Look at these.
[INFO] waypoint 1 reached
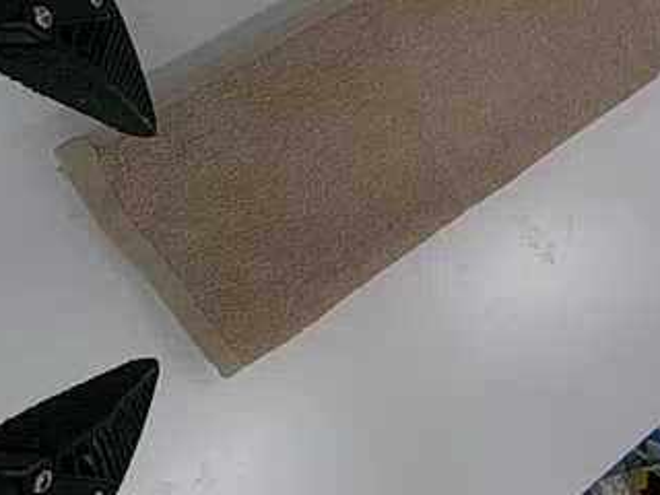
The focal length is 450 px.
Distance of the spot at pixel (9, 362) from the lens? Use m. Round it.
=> About 0.24 m.
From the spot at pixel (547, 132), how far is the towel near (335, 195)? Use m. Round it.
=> About 0.16 m.
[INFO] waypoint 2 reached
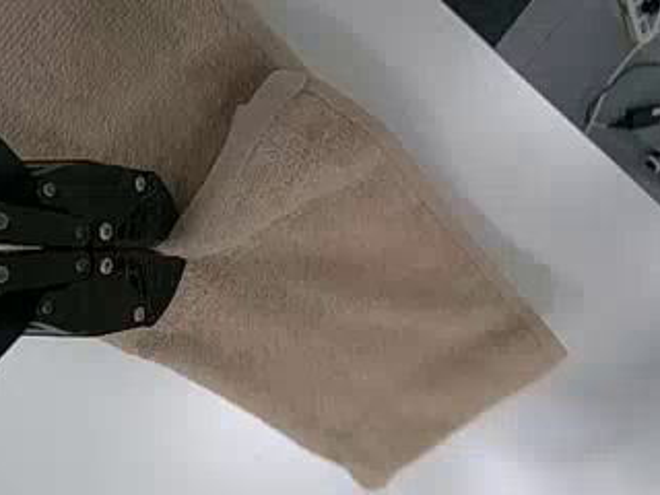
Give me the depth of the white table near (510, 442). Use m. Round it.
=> About 0.39 m.
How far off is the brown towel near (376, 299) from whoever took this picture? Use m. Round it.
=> About 0.28 m.
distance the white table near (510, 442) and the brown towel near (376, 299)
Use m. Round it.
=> About 0.22 m.
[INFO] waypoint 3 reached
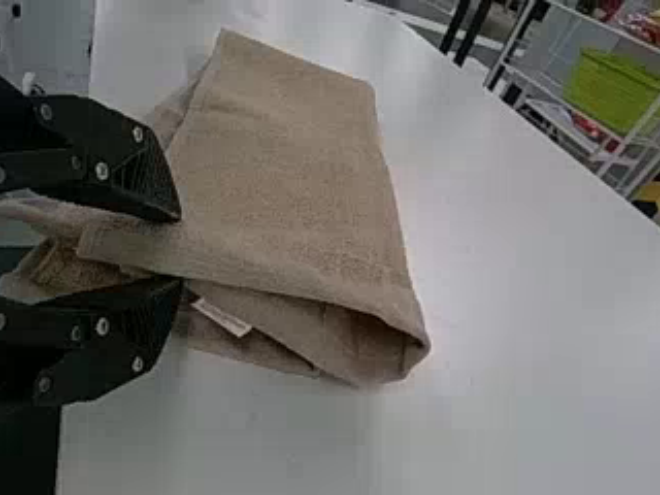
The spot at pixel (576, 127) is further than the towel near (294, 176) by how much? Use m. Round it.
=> About 1.85 m.
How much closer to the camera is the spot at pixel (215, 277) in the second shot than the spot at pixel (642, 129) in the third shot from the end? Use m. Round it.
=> 0.14 m.
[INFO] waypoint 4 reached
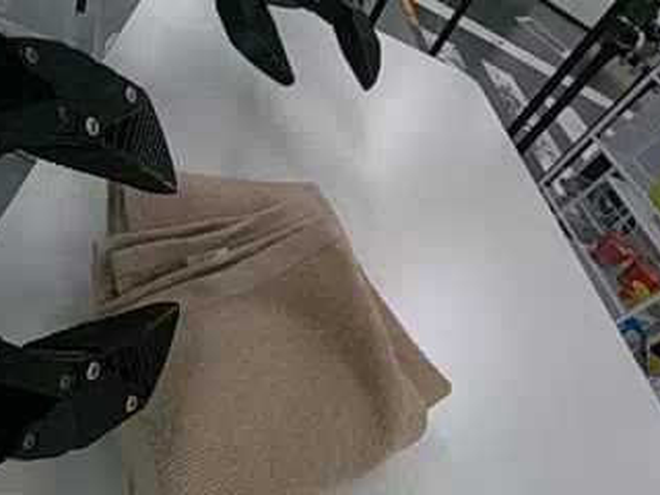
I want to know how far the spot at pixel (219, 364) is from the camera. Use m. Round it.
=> About 0.25 m.
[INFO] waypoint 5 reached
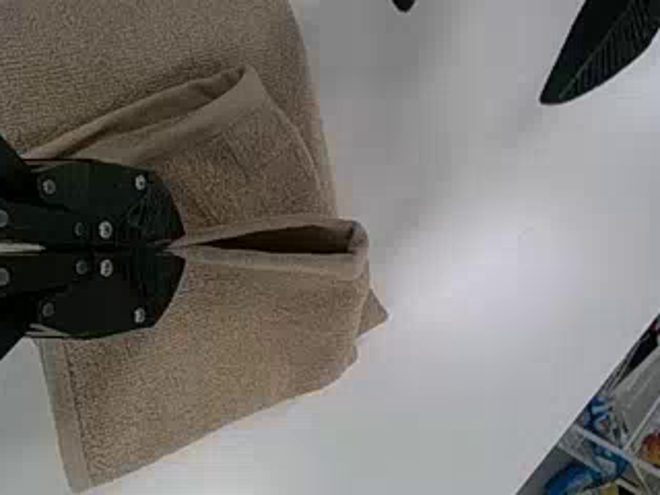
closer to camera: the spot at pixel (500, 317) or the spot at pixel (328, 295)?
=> The spot at pixel (328, 295).
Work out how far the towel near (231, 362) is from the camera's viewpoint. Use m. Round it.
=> About 0.26 m.
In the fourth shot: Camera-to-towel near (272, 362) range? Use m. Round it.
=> About 0.26 m.
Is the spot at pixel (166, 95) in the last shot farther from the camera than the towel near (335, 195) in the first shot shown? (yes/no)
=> No.
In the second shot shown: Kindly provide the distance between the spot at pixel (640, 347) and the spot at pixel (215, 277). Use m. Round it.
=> About 0.35 m.
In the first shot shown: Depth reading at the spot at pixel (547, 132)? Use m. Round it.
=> About 0.31 m.
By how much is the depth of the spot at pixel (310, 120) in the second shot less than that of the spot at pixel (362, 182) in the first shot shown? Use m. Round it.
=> 0.06 m.
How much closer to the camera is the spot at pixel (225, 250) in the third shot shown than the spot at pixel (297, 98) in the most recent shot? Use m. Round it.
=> 0.04 m.
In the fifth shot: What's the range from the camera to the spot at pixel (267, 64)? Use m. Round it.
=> About 0.25 m.
